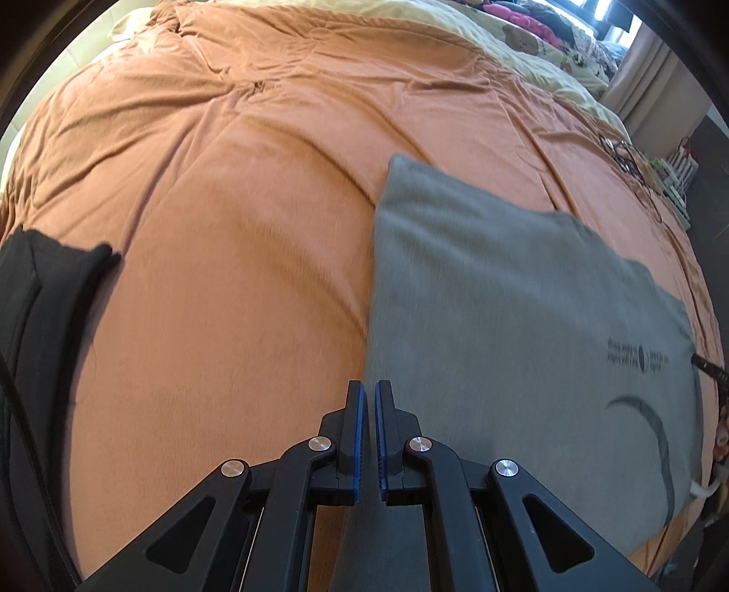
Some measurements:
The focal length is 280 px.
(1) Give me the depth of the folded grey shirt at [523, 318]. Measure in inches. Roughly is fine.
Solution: About 6 in.
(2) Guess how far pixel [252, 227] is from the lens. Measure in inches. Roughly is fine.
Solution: Estimated at 7 in.
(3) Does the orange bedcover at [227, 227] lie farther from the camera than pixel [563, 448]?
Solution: Yes
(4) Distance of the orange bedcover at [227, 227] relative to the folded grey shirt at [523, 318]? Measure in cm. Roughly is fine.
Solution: Best guess: 22 cm.
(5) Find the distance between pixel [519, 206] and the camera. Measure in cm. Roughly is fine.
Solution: The camera is 24 cm from pixel [519, 206].
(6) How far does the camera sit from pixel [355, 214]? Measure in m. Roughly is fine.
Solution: The depth is 0.20 m.
